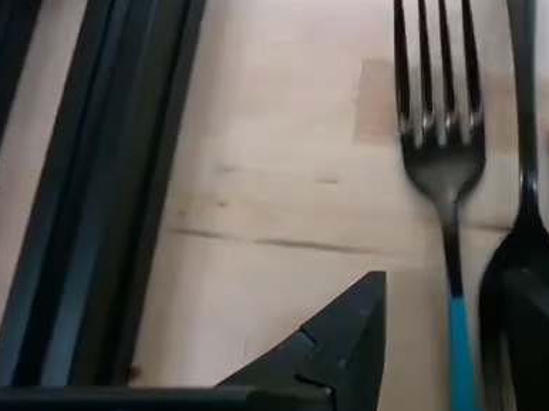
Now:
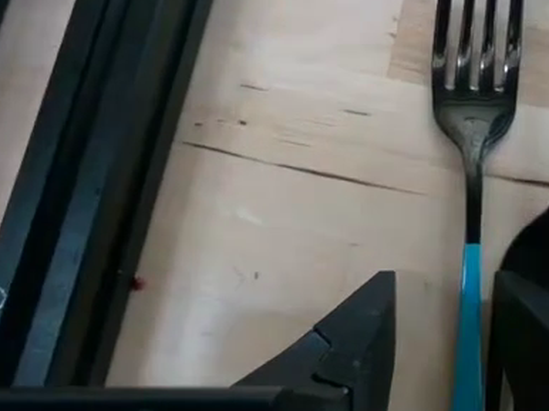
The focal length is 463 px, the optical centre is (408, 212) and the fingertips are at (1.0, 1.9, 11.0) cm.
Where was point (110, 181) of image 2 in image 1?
[101, 257]
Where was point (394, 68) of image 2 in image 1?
[360, 134]
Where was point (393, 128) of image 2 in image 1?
[367, 192]
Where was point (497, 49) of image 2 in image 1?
[460, 102]
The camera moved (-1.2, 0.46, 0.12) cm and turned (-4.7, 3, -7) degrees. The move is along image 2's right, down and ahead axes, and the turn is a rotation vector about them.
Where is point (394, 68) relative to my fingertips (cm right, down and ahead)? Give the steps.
Same point in image 1: (360, 134)
Lens distortion: small
Corrected for the turn = (360, 134) rotated by (4.7, -3, 7) degrees = (347, 87)
Parallax in x = 347 - 394 = -47 px
Pixels from centre = 347 - 408 = -61 px
Depth = (focal length × move right - pixels from centre × move ahead) / parallax = (463 × (-1.2) - (-61) × 0.12) / (-47) = (-555.6 - (-7.32)) / (-47) = -548.28 / (-47) = 11.7 cm
Right of the camera = (x - centre x) × depth / focal length = (394 - 408) × 11.7 / 463 = -0.4 cm
Down from the camera = (y - centre y) × depth / focal length = (68 - 212) × 11.7 / 463 = -3.6 cm
Offset = (right, down, depth) - fingertips = (-0.4, -3.6, 11.7) - (1.0, 1.9, 11.0) = (-1.4, -5.5, 0.7) cm
Would the fingertips close on that exact spot? no
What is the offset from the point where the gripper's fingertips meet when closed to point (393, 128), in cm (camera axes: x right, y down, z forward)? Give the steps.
Same point in image 1: (367, 192)
Lens distortion: small
Corrected for the turn = (367, 192) rotated by (4.7, -3, 7) degrees = (347, 147)
Parallax in x = 347 - 393 = -46 px
Pixels from centre = 347 - 408 = -61 px
Depth = (focal length × move right - pixels from centre × move ahead) / parallax = (463 × (-1.2) - (-61) × 0.12) / (-46) = (-555.6 - (-7.32)) / (-46) = -548.28 / (-46) = 11.9 cm
Right of the camera = (x - centre x) × depth / focal length = (393 - 408) × 11.9 / 463 = -0.4 cm
Down from the camera = (y - centre y) × depth / focal length = (128 - 212) × 11.9 / 463 = -2.2 cm
Offset = (right, down, depth) - fingertips = (-0.4, -2.2, 11.9) - (1.0, 1.9, 11.0) = (-1.4, -4.1, 0.9) cm
Would the fingertips close on that exact spot? no
